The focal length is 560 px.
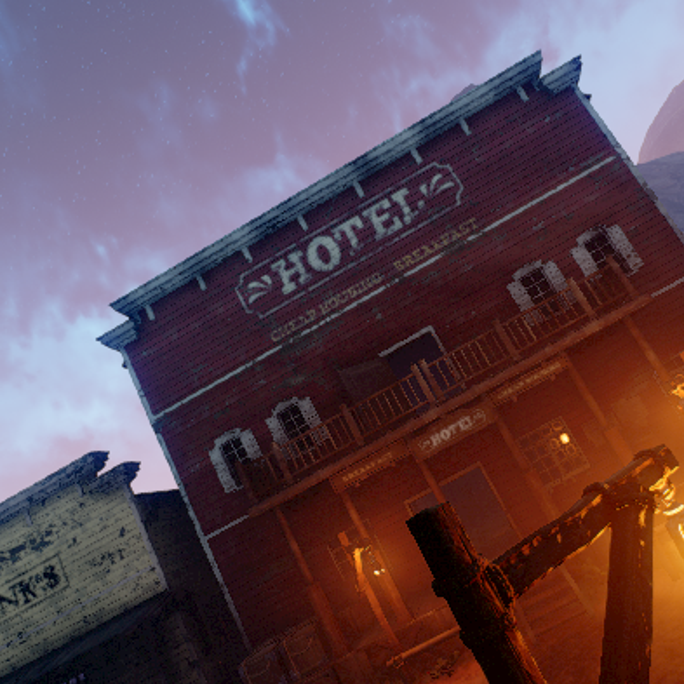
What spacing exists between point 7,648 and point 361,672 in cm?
1173

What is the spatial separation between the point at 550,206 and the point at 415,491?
9015 mm

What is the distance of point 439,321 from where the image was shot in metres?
16.0

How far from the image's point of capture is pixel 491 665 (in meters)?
2.05

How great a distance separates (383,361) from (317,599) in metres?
6.61

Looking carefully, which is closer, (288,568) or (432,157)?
(288,568)

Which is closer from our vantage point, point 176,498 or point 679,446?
point 679,446

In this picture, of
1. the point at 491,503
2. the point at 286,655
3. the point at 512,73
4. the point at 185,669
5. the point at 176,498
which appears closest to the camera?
the point at 286,655

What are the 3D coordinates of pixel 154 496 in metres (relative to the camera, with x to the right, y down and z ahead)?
(-5.97, 5.00, 17.99)

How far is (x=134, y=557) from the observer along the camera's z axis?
1655 cm

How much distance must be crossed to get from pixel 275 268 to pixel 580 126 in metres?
9.92

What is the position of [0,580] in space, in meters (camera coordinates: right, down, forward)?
(-10.44, 7.38, 17.40)

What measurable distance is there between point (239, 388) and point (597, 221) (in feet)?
37.6

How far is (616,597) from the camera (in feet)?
7.44

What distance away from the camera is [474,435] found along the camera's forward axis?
1511 cm

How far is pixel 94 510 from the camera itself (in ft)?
56.3

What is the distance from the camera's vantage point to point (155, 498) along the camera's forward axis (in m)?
18.0

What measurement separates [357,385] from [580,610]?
7709 millimetres

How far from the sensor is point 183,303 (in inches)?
708

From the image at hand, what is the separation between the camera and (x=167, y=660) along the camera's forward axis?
1570 cm

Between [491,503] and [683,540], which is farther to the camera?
[491,503]

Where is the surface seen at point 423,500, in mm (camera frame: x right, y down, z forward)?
(4041, 7736, 26484)

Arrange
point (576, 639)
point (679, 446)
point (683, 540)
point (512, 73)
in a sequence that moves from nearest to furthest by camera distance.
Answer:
1. point (683, 540)
2. point (576, 639)
3. point (679, 446)
4. point (512, 73)
